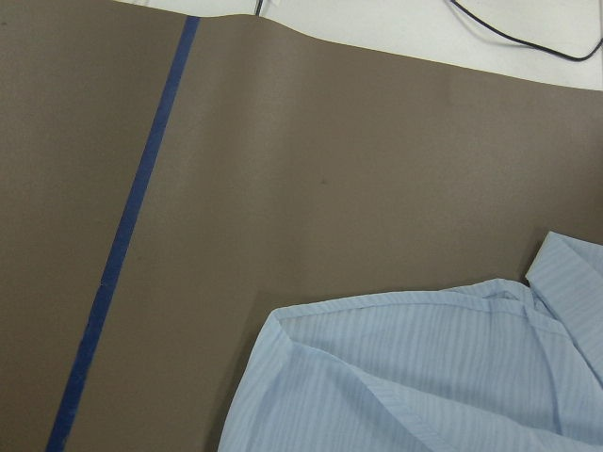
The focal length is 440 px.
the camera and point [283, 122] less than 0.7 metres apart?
yes
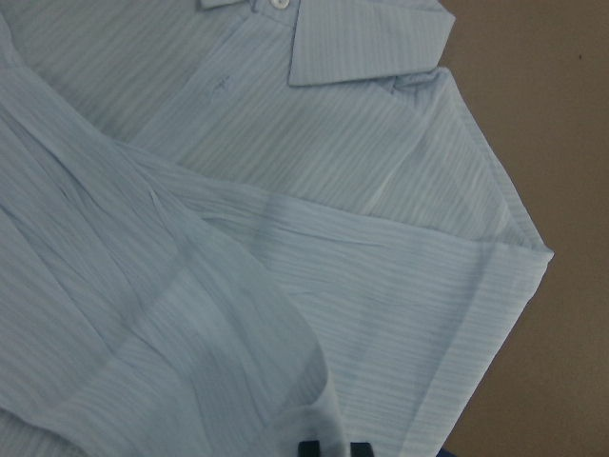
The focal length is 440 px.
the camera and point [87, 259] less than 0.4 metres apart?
yes
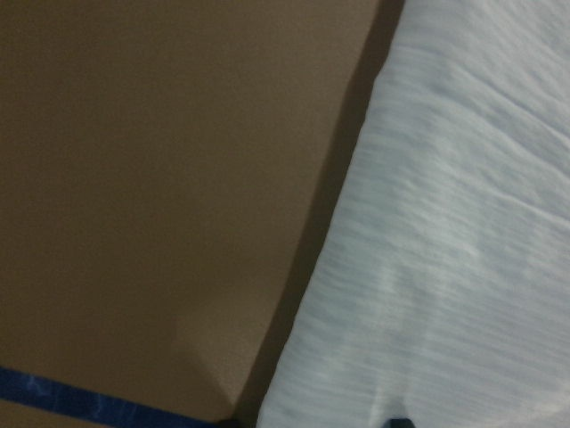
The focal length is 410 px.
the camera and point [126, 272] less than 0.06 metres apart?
no
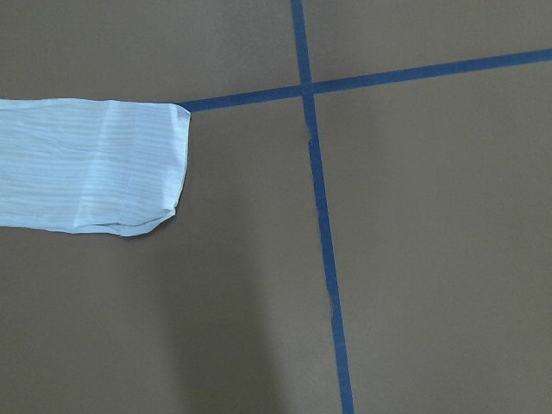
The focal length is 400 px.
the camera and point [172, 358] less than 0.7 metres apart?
yes
